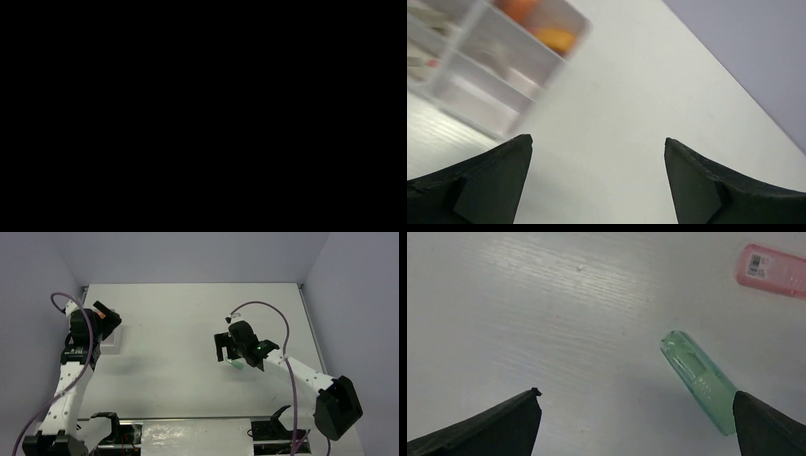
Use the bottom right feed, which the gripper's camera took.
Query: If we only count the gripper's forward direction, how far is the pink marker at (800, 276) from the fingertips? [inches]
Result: 4.1 in
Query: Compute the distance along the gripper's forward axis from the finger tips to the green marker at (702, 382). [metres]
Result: 0.059 m
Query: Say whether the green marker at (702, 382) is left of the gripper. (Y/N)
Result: N
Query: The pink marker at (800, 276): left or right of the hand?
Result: right
